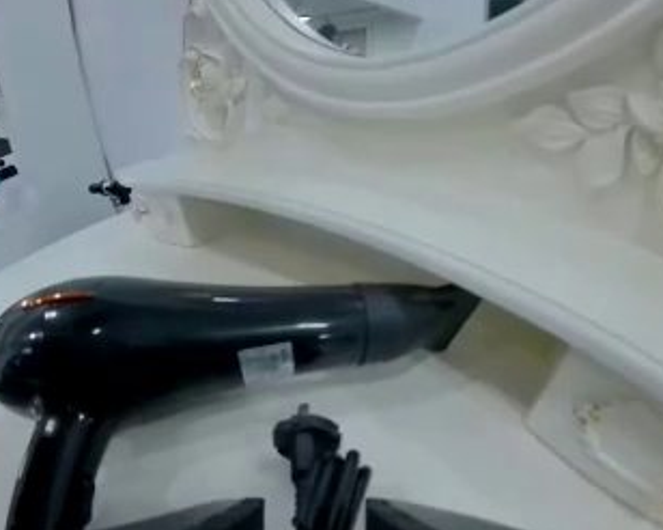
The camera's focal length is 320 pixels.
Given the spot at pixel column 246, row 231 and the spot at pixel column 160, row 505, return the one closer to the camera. spot at pixel column 160, row 505
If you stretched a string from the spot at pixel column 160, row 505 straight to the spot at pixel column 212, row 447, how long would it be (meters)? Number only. 0.043
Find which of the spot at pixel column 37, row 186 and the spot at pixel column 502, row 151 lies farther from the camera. spot at pixel column 37, row 186
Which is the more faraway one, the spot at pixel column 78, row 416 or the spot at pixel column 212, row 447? spot at pixel column 212, row 447
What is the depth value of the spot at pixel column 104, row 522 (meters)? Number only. 0.112
